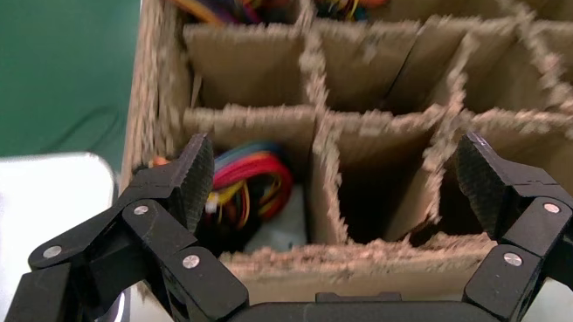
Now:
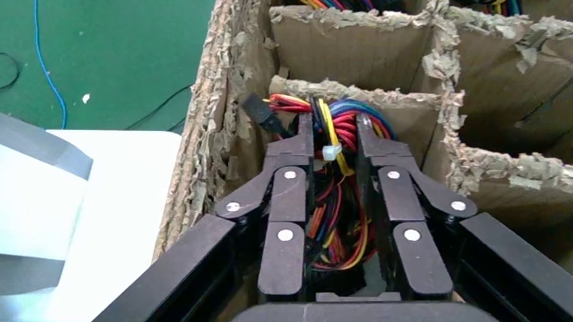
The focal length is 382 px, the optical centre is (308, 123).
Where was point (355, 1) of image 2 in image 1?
[247, 19]
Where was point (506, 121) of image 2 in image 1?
[371, 100]
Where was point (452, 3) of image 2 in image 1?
[314, 17]
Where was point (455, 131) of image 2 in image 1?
[323, 100]
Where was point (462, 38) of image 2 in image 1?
[323, 42]
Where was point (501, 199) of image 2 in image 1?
[361, 147]
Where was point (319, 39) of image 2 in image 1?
[223, 49]
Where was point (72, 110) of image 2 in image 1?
out of view
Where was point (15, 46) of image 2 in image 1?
out of view
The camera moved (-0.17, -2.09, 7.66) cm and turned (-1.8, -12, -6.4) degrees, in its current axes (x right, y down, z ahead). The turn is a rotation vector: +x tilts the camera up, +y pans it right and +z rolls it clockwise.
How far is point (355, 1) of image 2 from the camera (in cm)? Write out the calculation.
Same point in image 1: (247, 19)
Lens distortion: small
With the camera's turn undone = (247, 19) rotated by (1.8, 12, 6.4) degrees = (340, 5)
Parallax in x = 340 - 355 = -15 px
Pixels from centre = 340 - 308 = 32 px
Depth = (focal length * move right - pixels from centre * move ahead) / parallax = (382 * (-0.17) - 32 * 7.66) / (-15) = (-64.94 - 245.12) / (-15) = -310.06 / (-15) = 20.7 cm
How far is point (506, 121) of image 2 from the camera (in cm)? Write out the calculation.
Same point in image 1: (371, 100)
Lens distortion: small
With the camera's turn undone = (371, 100) rotated by (1.8, 12, 6.4) degrees = (461, 98)
Parallax in x = 461 - 506 = -45 px
Pixels from centre = 461 - 308 = 153 px
Depth = (focal length * move right - pixels from centre * move ahead) / parallax = (382 * (-0.17) - 153 * 7.66) / (-45) = (-64.94 - 1171.98) / (-45) = -1236.92 / (-45) = 27.5 cm
